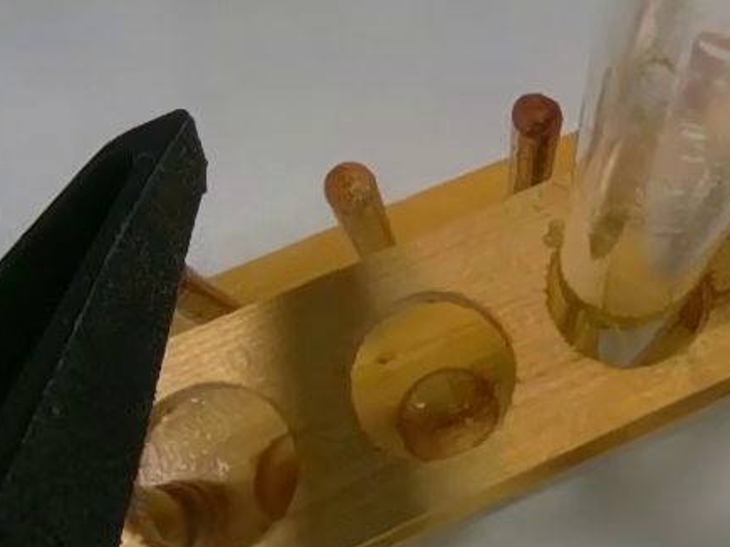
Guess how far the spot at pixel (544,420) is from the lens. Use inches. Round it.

~5 inches

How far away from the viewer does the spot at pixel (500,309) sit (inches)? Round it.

~6 inches

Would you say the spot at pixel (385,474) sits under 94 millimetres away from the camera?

no

